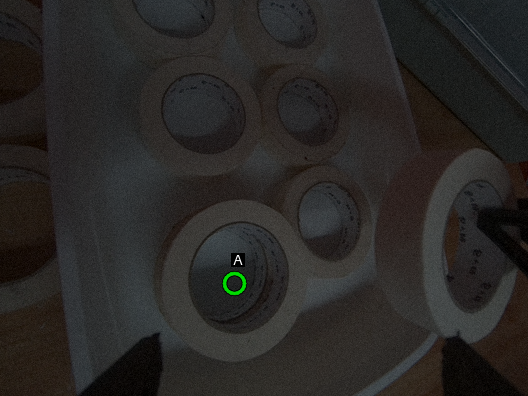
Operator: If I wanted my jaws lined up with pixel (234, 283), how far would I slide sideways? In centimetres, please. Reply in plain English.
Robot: The left-right offset of pixel (234, 283) with respect to the end effector is 6.2 cm to the left.
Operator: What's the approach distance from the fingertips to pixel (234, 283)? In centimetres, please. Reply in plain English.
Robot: Only counting the approach direction, pixel (234, 283) is forward of the fingertip plane by 16.6 cm.
